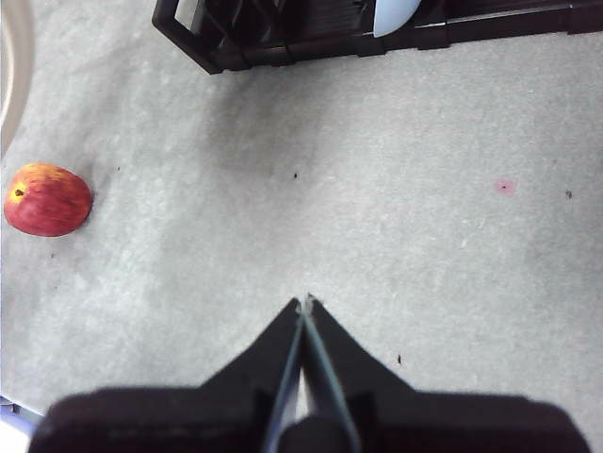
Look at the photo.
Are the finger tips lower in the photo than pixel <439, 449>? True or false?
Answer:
false
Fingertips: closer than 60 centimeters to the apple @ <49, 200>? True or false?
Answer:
true
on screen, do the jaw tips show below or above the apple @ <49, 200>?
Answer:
below
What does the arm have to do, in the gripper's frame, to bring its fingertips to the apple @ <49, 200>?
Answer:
left by 24.7 centimeters, down by 5.3 centimeters and forward by 28.4 centimeters
